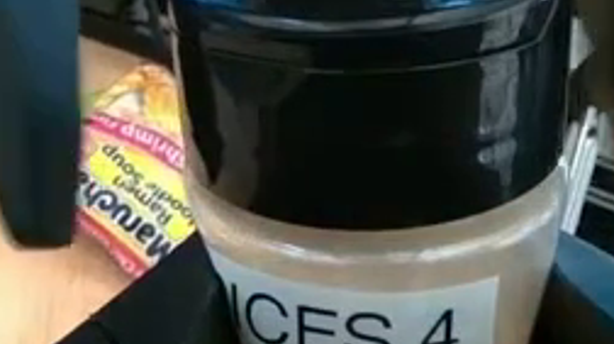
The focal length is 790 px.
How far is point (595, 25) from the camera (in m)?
0.09
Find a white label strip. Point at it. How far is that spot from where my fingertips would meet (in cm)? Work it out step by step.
Where the fingertips would meet: pixel (364, 244), depth ≈ 11.0 cm
White label strip: pixel (337, 337), depth ≈ 8.0 cm
Ahead = object depth − fingertip depth = 8.0 − 11.0 = -3.0 cm
Right of the fingertips ≈ -0.5 cm
Down from the fingertips ≈ 0.4 cm
Distance = √(ahead² + right² + down²) = √((-3.0)² + (-0.5)² + 0.4²) = 3.1 cm
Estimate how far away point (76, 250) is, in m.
0.42
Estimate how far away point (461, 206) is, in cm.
7.5
